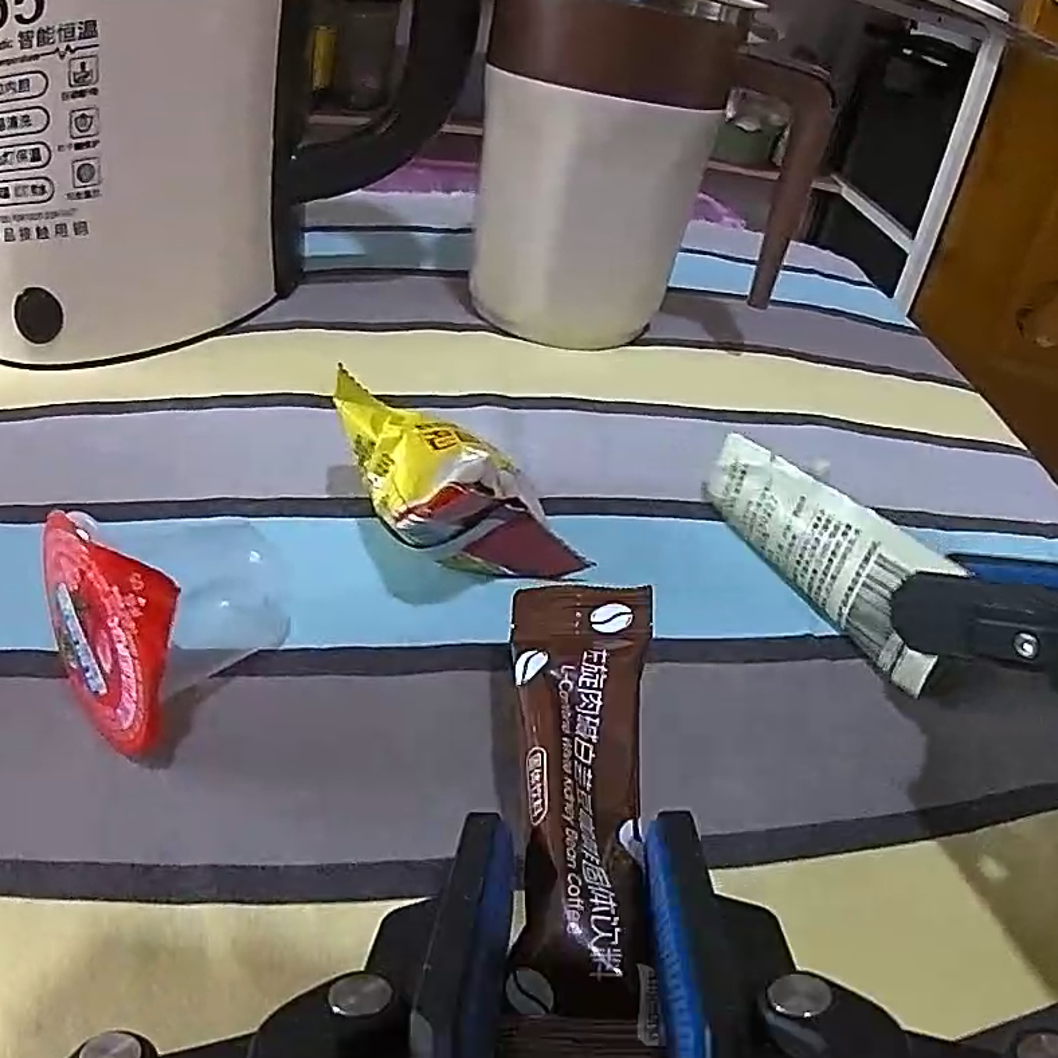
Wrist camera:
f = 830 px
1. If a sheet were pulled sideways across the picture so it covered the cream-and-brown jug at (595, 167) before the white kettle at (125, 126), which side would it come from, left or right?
Right.
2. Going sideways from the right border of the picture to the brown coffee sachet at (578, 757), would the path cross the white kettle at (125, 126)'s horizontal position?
No.
